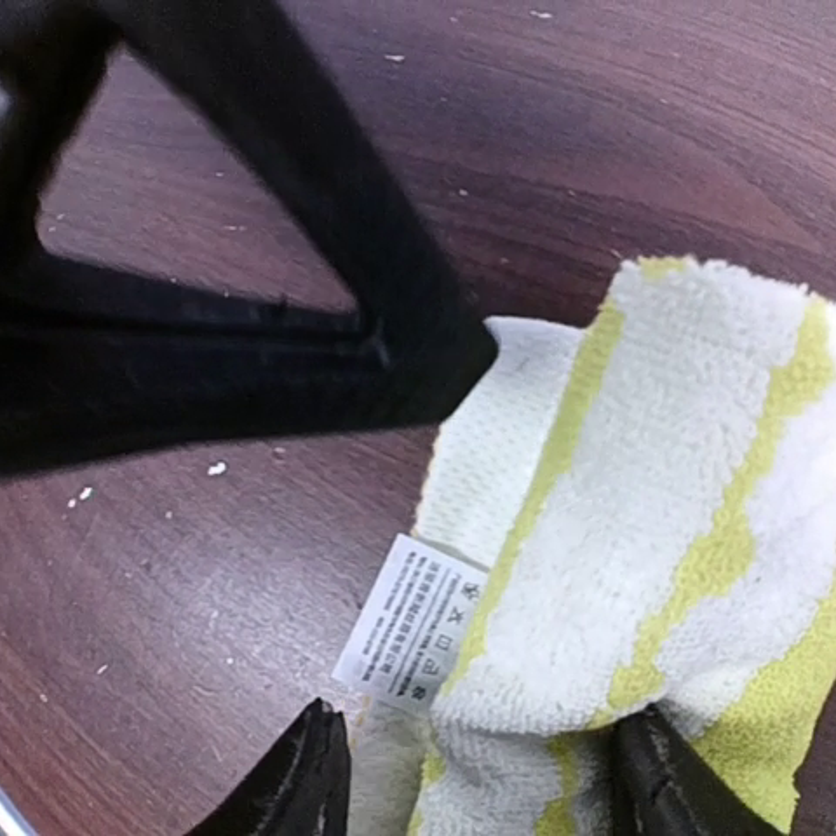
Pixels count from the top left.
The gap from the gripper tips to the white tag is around 2.2 cm.
